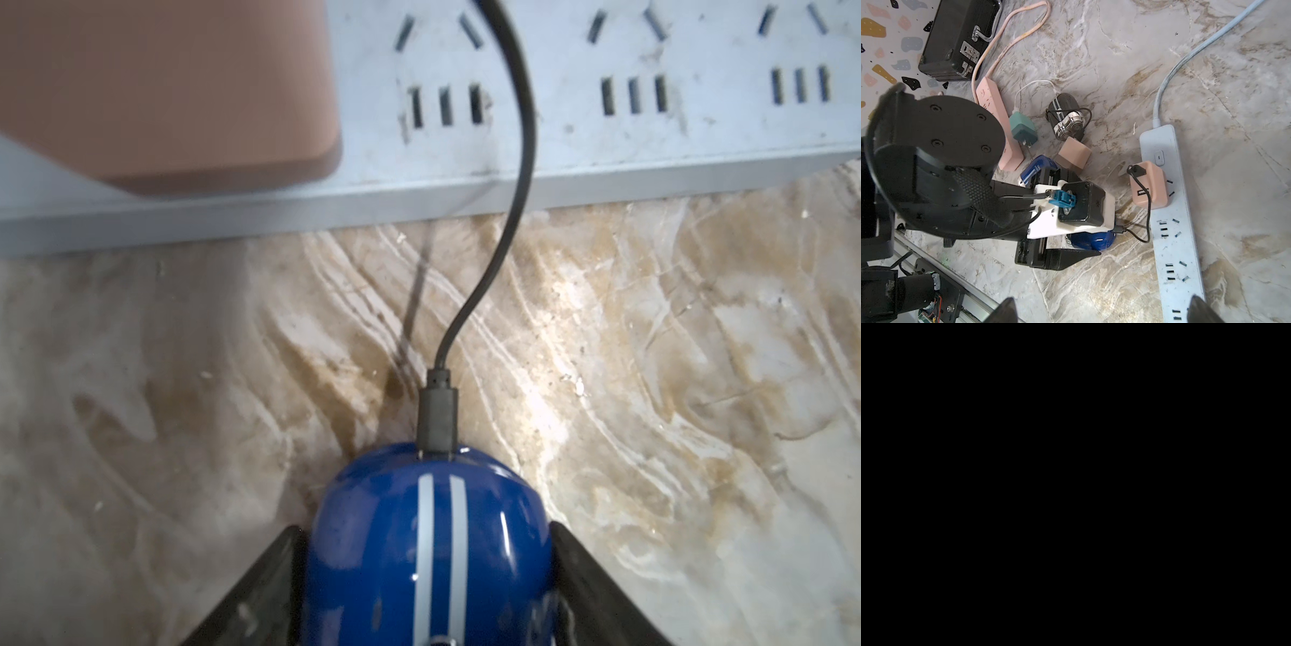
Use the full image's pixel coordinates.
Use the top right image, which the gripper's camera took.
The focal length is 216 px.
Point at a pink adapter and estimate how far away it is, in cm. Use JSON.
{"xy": [1157, 192], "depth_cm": 21.3}
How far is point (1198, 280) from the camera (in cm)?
21.6
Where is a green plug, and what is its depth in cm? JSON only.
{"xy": [1023, 129], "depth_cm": 37.7}
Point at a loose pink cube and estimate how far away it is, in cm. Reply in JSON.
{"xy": [1074, 154], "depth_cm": 32.5}
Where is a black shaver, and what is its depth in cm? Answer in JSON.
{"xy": [1065, 119], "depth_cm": 33.6}
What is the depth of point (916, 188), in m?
0.148
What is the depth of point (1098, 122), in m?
0.348
